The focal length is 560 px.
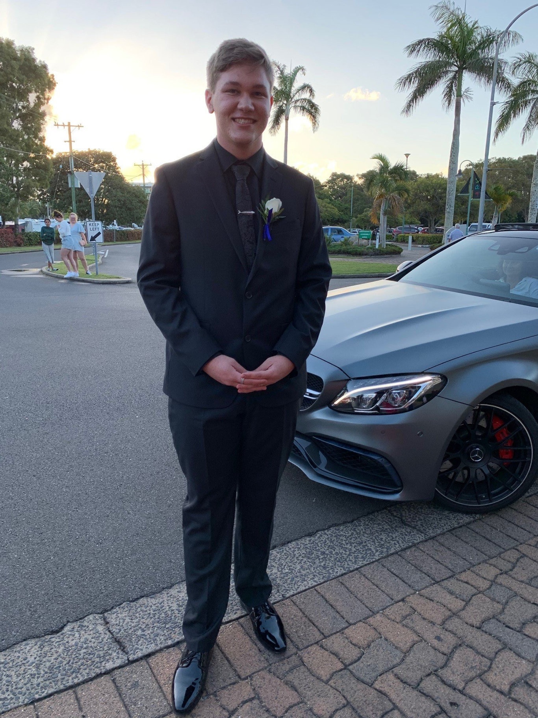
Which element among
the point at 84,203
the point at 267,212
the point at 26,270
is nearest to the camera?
the point at 267,212

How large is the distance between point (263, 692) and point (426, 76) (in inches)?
1253

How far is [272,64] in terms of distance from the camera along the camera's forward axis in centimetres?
204

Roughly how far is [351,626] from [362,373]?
4.11 ft

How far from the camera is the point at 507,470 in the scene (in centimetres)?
321

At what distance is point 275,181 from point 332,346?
1479 mm

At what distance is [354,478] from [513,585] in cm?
90

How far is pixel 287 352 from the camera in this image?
1.94 m

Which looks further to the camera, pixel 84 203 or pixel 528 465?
pixel 84 203

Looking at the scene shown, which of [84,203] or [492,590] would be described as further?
[84,203]

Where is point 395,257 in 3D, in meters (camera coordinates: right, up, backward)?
(7.01, 5.59, -30.72)

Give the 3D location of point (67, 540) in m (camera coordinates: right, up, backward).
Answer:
(-1.06, -0.96, -2.93)

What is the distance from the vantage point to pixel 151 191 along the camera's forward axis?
194cm

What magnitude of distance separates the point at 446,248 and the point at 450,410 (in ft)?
7.68

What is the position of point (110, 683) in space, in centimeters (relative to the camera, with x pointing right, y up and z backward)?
(-58, -119, -204)

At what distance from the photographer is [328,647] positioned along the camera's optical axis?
7.30ft

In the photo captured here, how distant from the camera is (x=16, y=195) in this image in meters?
36.7

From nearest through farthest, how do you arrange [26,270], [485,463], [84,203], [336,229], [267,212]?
[267,212] → [485,463] → [26,270] → [336,229] → [84,203]

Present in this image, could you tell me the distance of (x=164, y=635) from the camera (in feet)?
7.50

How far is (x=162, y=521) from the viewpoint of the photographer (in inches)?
123

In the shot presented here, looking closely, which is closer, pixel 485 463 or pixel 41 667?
pixel 41 667

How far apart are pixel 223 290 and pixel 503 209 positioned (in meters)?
59.5

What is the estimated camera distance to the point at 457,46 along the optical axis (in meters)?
27.6
